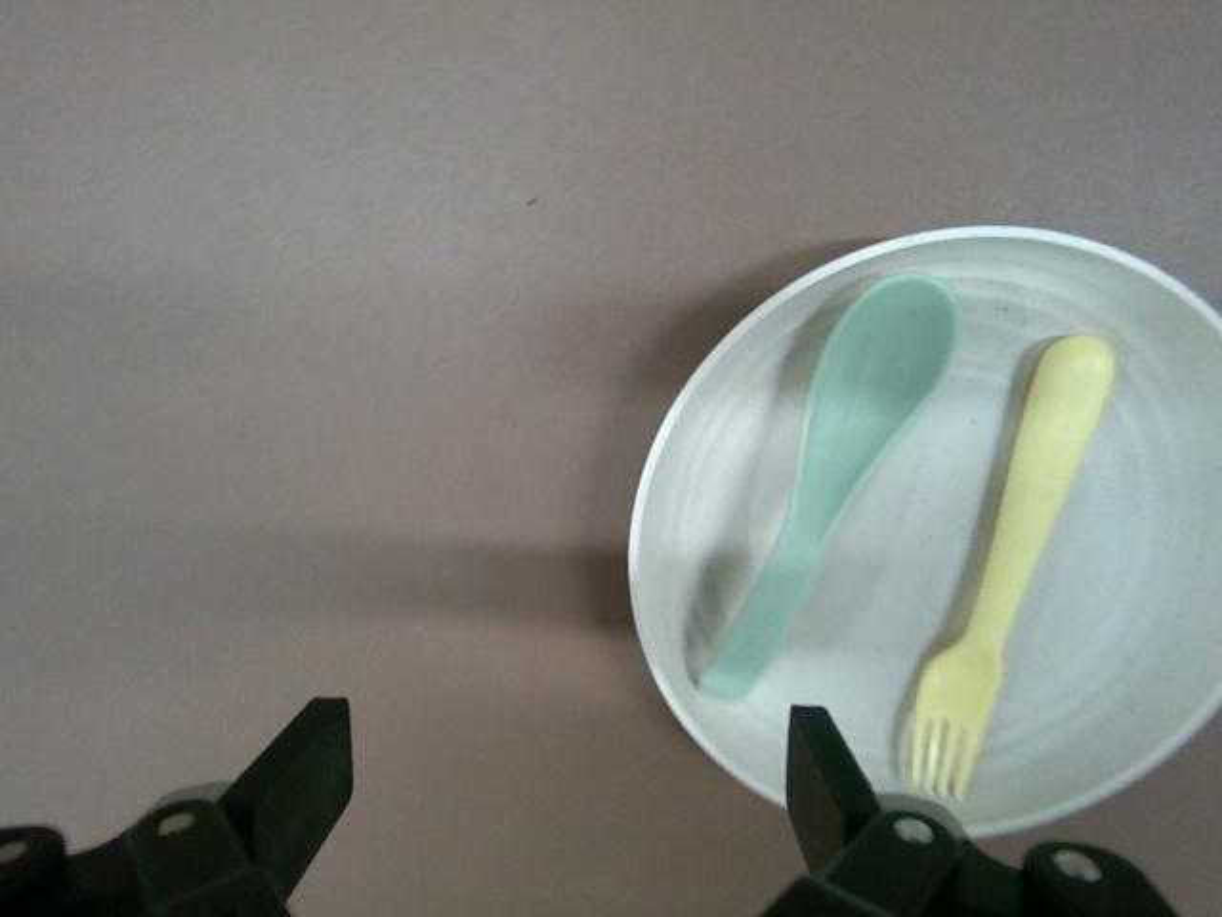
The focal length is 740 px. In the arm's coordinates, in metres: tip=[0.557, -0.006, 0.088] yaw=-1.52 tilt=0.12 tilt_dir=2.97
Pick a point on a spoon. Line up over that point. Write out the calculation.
Spoon: at (842, 461)
Going straight down, the gripper lands at: (594, 587)
Error right in the picture ≈ 0.079 m
Error up in the picture ≈ 0.047 m
Picture right, in the arm's axes = (cos(yaw), sin(yaw)) = (cos(-1.52), sin(-1.52)) = (0.051, -0.999)
Picture up, in the arm's axes = (-sin(yaw), cos(yaw)) = (0.999, 0.051)
Move = error right × picture right + error up × picture up = 0.079 × (0.051, -0.999) + 0.047 × (0.999, 0.051) = (0.051, -0.077) m
Target = tip + move = (0.557, -0.006) + (0.051, -0.077) = (0.608, -0.083) m
Distance to move = √(0.051² + (-0.077)²) = 0.092 m
Lined up before the move (within 0.02 m)? 0.092 ≥ 0.02, so no
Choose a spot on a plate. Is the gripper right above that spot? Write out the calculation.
Plate: at (1146, 631)
Going straight down, the gripper lands at: (594, 587)
Error right in the picture ≈ 0.188 m
Error up in the picture ≈ -0.017 m
Picture right, in the arm's axes = (cos(yaw), sin(yaw)) = (cos(-1.52), sin(-1.52)) = (0.051, -0.999)
Picture up, in the arm's axes = (-sin(yaw), cos(yaw)) = (0.999, 0.051)
Move = error right × picture right + error up × picture up = 0.188 × (0.051, -0.999) + (-0.017) × (0.999, 0.051) = (-0.007, -0.189) m
Target = tip + move = (0.557, -0.006) + (-0.007, -0.189) = (0.550, -0.195) m
Distance to move = √((-0.007)² + (-0.189)²) = 0.189 m
Lined up (within 0.02 m)? 0.189 ≥ 0.02, so no
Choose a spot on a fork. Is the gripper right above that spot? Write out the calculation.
Fork: at (1012, 562)
Going straight down, the gripper lands at: (594, 587)
Error right in the picture ≈ 0.138 m
Error up in the picture ≈ 0.011 m
Picture right, in the arm's axes = (cos(yaw), sin(yaw)) = (cos(-1.52), sin(-1.52)) = (0.051, -0.999)
Picture up, in the arm's axes = (-sin(yaw), cos(yaw)) = (0.999, 0.051)
Move = error right × picture right + error up × picture up = 0.138 × (0.051, -0.999) + 0.011 × (0.999, 0.051) = (0.018, -0.137) m
Target = tip + move = (0.557, -0.006) + (0.018, -0.137) = (0.575, -0.143) m
Distance to move = √(0.018² + (-0.137)²) = 0.138 m
Lined up (within 0.02 m)? 0.138 ≥ 0.02, so no
